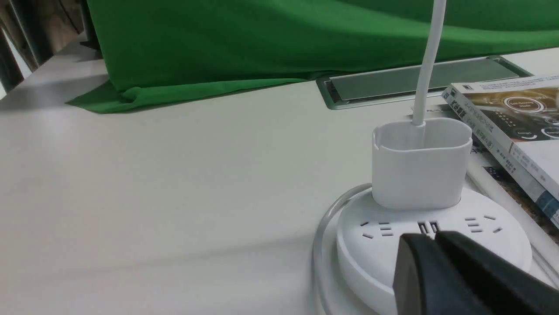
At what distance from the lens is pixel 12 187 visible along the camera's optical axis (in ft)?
1.546

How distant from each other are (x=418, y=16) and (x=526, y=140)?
1.063 ft

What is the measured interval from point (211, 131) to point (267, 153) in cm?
10.3

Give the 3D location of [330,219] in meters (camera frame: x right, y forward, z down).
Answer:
(0.046, 0.362, 0.052)

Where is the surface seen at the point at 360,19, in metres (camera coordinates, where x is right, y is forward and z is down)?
(0.121, 0.598, -0.215)

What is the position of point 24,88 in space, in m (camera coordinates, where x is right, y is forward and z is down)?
(-0.493, 0.763, -0.143)

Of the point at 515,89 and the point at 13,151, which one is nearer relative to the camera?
the point at 515,89

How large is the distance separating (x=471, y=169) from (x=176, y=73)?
1.495 ft

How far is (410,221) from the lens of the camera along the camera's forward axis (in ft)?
0.984

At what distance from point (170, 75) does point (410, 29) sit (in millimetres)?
382

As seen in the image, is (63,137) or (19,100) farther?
(19,100)

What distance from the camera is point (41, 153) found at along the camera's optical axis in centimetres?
53.7

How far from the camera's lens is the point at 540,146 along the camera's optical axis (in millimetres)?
350

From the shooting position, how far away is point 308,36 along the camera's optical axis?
60.1 cm

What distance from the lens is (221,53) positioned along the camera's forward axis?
0.616 meters

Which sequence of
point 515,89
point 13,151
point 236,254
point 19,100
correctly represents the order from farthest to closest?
point 19,100 → point 13,151 → point 515,89 → point 236,254

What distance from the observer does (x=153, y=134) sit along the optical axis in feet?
1.800

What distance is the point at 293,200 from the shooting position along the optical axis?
397 millimetres

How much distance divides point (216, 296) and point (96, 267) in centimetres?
12.1

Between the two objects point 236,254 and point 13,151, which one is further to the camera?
point 13,151

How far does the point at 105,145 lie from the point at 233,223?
263 mm

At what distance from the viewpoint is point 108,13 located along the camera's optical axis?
1.881 feet

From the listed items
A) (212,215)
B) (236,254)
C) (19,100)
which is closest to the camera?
(236,254)
